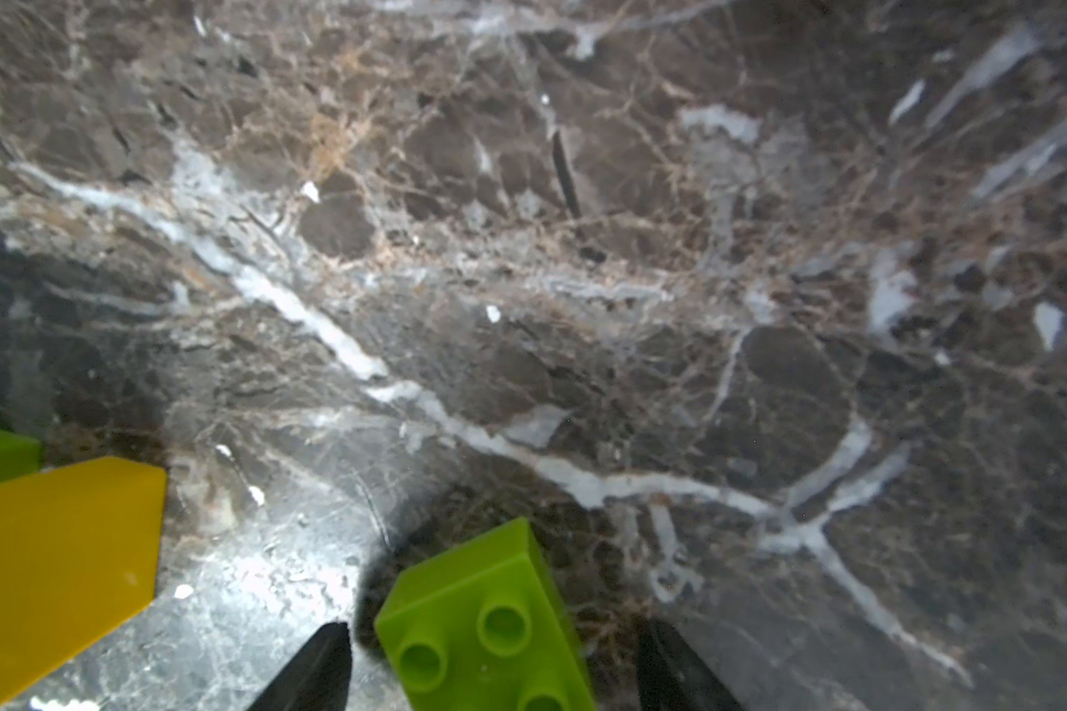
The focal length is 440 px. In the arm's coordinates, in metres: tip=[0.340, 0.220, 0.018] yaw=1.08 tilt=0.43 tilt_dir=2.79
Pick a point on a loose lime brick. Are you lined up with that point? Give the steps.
Loose lime brick: pixel (483, 654)
Where the gripper would land: (488, 642)
Error right in the image ≈ -0.001 m
Error up in the image ≈ 0.008 m (measured in the arm's xy plane; from this camera angle, the point appears below the landing spot)
Image right, in the arm's axes = (cos(yaw), sin(yaw)) = (cos(1.08), sin(1.08)) = (0.471, 0.882)
Image up, in the arm's axes = (-sin(yaw), cos(yaw)) = (-0.882, 0.471)
Move = error right × image right + error up × image up = -0.001 × (0.471, 0.882) + 0.008 × (-0.882, 0.471) = (-0.008, 0.003) m
Goal = tip + move = (0.340, 0.220) + (-0.008, 0.003) = (0.332, 0.223) m
Distance to move = √((-0.008)² + 0.003²) = 0.009 m
Lined up (within 0.02 m)? 0.009 < 0.02, so yes
